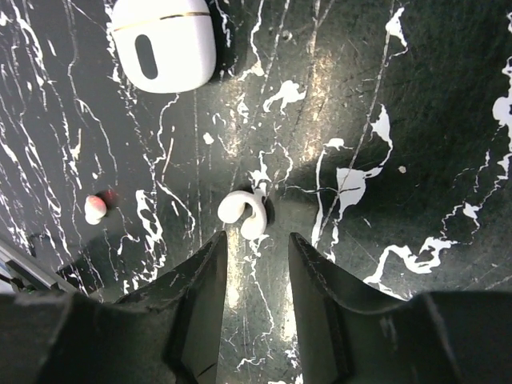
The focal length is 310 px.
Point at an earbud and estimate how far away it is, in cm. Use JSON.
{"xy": [94, 208], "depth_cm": 25.6}
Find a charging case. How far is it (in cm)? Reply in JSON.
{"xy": [164, 39], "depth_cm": 13.0}
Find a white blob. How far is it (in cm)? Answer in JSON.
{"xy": [289, 92], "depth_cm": 13.5}
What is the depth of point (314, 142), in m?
0.138
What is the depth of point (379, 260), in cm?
14.5
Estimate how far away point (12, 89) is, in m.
0.271
